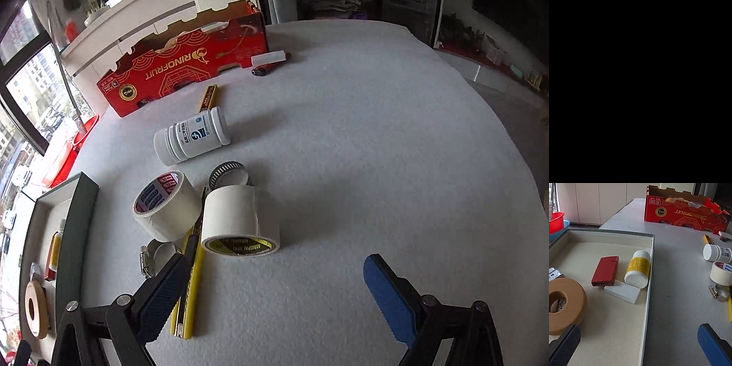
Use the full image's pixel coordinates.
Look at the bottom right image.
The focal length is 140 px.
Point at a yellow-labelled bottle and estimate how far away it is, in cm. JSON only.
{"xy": [638, 269], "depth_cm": 19.7}
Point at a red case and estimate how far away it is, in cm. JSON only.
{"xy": [605, 271], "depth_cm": 21.2}
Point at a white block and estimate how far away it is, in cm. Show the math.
Pixel: (622, 292)
Edges: (610, 286), (638, 297)
Apparent size = √((638 − 610)² + (297 − 286)²) = 30 px
Physical size ≈ 4.3 cm
Distance from the camera = focal length × physical size ÷ apparent size = 140 × 4.3 ÷ 30 = 20.1 cm
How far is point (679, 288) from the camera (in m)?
0.233
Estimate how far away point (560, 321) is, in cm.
14.0
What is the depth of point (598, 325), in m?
0.172
